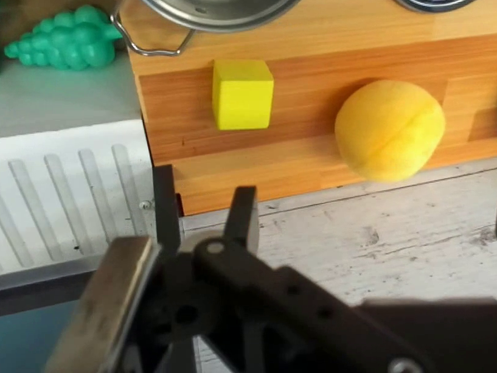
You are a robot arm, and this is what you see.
- Quick check: width of the round yellow-orange ball? In meters, please. Digits only.
= 0.060
- From where this photo was taken, how far away is the round silver metal pot? In meters, please. Digits only.
= 0.219
